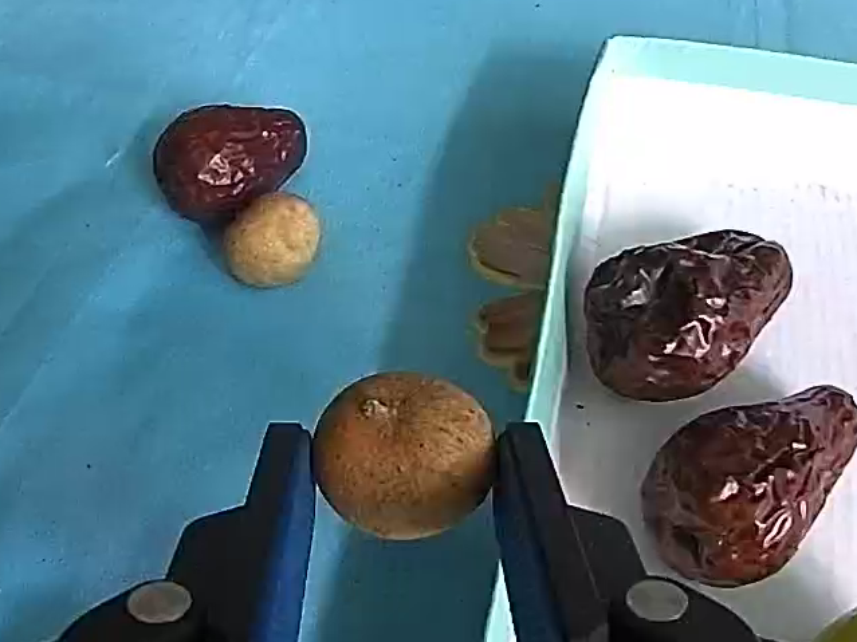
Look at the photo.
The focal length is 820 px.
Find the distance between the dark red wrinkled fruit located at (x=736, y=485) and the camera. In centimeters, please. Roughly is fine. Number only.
13

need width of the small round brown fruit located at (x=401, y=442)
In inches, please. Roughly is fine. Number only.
1

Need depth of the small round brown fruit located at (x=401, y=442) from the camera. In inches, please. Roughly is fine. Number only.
4

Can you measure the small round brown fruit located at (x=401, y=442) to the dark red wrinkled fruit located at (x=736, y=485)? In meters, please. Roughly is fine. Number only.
0.06

